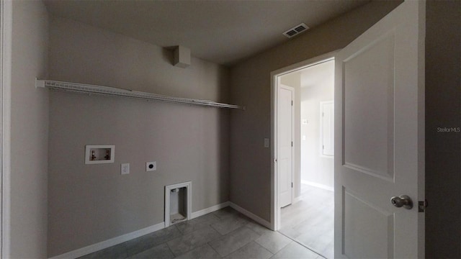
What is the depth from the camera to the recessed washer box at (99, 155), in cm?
181.7
